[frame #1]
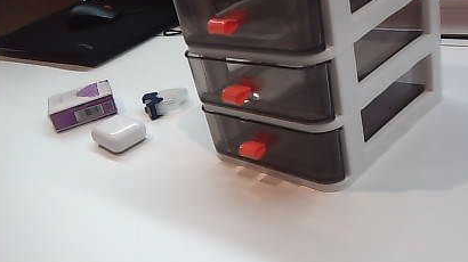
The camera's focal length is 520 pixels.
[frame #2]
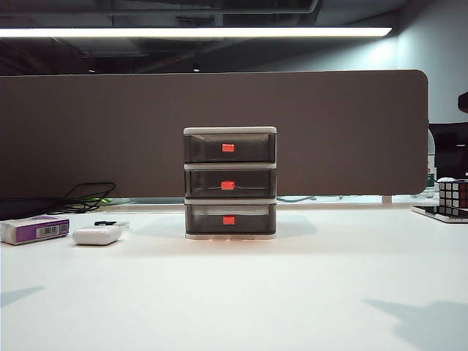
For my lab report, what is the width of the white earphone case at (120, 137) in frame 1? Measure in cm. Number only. 4.8
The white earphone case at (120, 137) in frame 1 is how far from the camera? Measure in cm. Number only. 50.1
